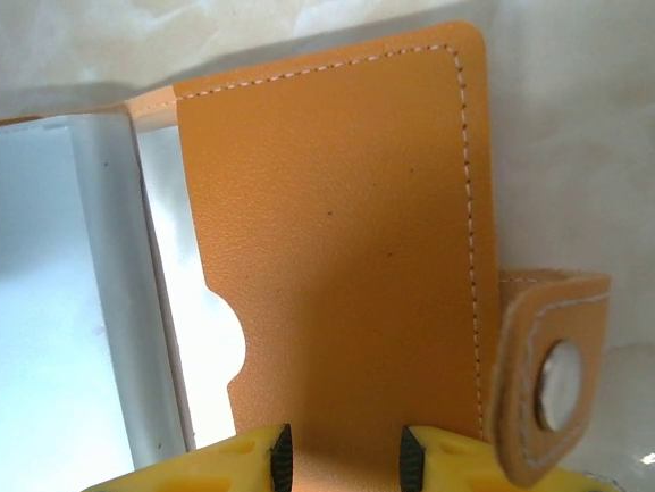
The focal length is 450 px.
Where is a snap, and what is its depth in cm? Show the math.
Location: (552, 381)
Edges: (555, 430), (564, 341)
Size in the image = sqrt((564 - 555)^2 + (430 - 341)^2) = 89 px
Real size: about 1.5 cm
Distance = focal length * real size / size in the image = 450 * 1.5 / 89 = 7.6 cm
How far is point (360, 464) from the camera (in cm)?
9.2
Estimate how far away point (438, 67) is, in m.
0.072
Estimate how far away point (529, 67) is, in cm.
7.5
